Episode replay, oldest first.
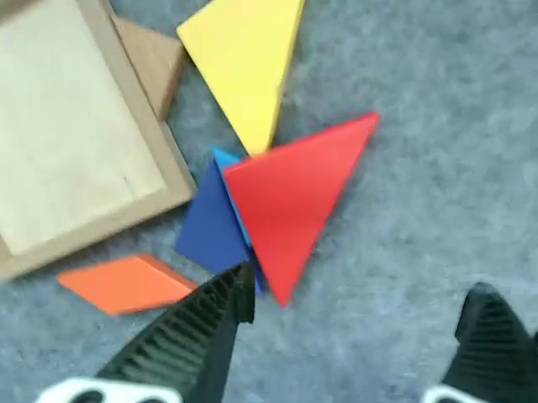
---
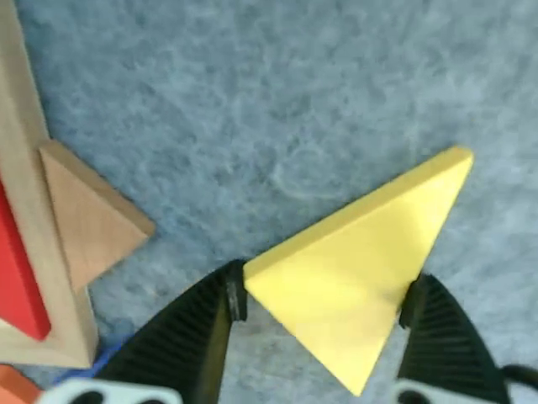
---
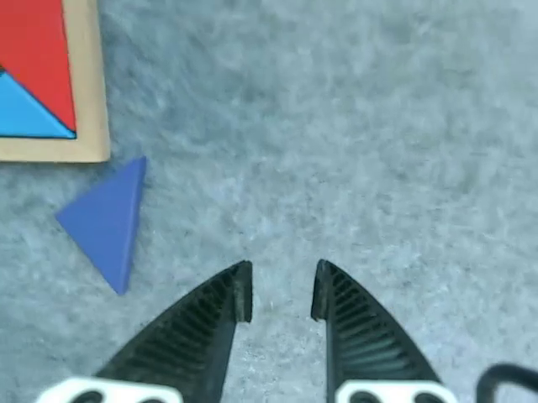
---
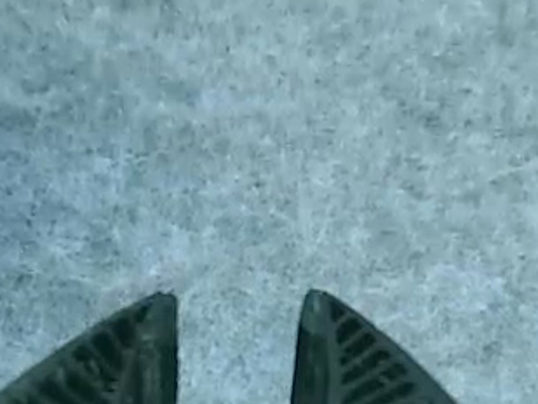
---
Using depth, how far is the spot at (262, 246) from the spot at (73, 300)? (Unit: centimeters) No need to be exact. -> Approximately 4 centimeters.
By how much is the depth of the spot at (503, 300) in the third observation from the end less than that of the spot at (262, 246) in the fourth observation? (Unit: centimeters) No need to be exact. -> 6 centimeters.
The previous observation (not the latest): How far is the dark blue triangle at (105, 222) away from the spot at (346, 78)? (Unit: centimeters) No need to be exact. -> Approximately 12 centimeters.
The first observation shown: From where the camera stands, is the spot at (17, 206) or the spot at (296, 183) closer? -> The spot at (296, 183).
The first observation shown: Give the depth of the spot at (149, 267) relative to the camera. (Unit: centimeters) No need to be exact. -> Approximately 18 centimeters.
